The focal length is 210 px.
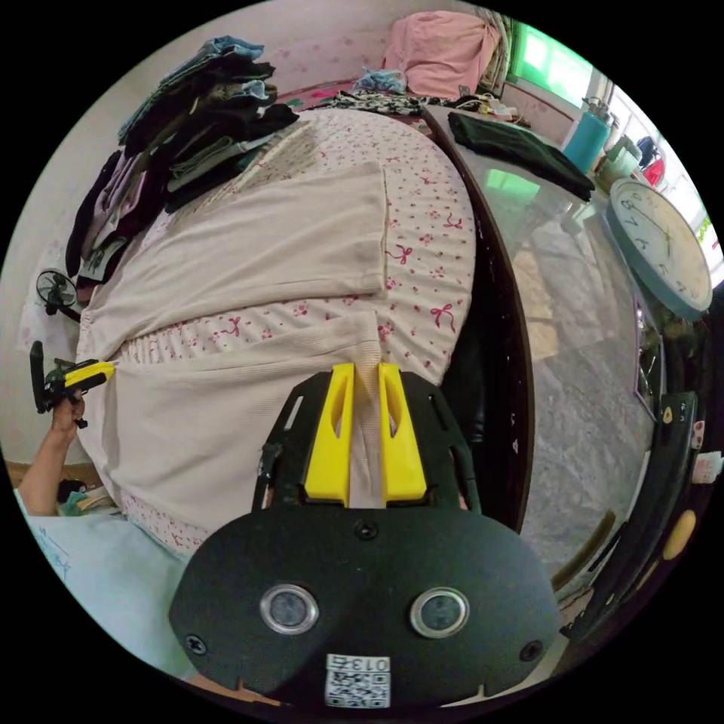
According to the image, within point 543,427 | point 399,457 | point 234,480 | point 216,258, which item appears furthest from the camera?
point 216,258

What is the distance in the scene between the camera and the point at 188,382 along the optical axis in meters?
0.177

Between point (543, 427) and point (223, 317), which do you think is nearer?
point (543, 427)

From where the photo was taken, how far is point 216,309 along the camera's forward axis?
0.203 metres

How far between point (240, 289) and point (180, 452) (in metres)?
0.191

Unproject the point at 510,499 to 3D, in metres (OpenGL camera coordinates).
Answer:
(0.135, -0.121, -0.144)

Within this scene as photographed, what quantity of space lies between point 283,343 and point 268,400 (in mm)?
52

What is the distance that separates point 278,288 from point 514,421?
0.855 feet

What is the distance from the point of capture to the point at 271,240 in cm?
21.4

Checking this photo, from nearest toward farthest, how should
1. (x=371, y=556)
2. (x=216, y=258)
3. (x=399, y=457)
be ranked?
(x=371, y=556) < (x=399, y=457) < (x=216, y=258)

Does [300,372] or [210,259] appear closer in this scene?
[300,372]

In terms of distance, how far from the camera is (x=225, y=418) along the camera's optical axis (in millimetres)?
173

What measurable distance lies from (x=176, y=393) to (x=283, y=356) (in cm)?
14.4

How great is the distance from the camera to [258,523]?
0.144 feet

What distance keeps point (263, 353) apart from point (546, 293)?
268 mm

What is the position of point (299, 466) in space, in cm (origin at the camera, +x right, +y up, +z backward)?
(-2.2, -3.4, -6.6)

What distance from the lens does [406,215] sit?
0.200 meters

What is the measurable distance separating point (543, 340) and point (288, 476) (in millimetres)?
203

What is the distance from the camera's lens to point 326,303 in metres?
0.190

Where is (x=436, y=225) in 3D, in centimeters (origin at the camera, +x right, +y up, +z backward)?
(8.0, 15.6, -19.4)

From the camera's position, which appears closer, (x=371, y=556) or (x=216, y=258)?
(x=371, y=556)

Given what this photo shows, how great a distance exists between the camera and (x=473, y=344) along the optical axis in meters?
0.188

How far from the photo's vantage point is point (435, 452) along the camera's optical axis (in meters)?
0.069
